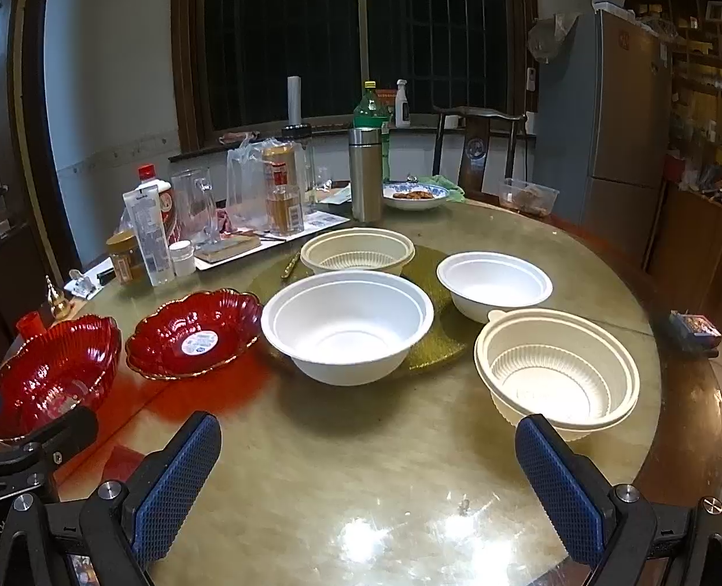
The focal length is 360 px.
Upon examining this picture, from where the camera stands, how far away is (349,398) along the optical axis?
13.11 inches

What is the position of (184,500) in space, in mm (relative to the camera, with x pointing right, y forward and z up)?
(-51, 80, -58)

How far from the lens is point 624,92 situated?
1040 millimetres

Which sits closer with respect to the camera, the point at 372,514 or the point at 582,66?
the point at 372,514

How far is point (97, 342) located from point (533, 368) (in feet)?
1.537

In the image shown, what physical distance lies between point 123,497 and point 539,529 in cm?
26.6

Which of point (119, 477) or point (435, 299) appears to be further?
point (435, 299)

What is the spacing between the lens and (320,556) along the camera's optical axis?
19.7 cm

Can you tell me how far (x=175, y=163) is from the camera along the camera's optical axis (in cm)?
152.0

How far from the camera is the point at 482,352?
0.857ft

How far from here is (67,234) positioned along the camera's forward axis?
1334 millimetres

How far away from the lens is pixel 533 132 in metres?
1.667

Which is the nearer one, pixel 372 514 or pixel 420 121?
pixel 372 514

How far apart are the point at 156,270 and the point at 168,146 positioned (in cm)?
135.4

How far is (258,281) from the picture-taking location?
1.659 feet

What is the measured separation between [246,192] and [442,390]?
50.1 centimetres

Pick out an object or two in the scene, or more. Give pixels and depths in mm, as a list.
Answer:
- steel flask (365,174): 659 mm
- ribbed cream bowl (557,373): 296 mm
- sticker (199,343): 361 mm
- large white bowl (347,324): 371 mm
- small white bowl (494,284): 421 mm
- chair (479,145): 1442 mm

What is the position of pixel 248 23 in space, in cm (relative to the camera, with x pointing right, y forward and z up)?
(-56.4, 134.7, 136.8)
